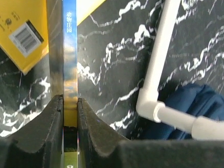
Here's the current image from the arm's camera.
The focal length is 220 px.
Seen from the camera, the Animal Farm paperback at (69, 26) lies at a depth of 0.129 m.
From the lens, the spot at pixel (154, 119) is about 0.395 m away.
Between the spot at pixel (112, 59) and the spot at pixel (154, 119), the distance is 0.125 m.
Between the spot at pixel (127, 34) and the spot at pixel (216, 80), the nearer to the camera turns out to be the spot at pixel (127, 34).
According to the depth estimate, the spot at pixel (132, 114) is 0.430 m from the camera.
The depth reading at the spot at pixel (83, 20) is 0.319 m.
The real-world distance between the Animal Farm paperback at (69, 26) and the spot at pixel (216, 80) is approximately 0.577 m.
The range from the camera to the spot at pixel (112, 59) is 0.370 m.
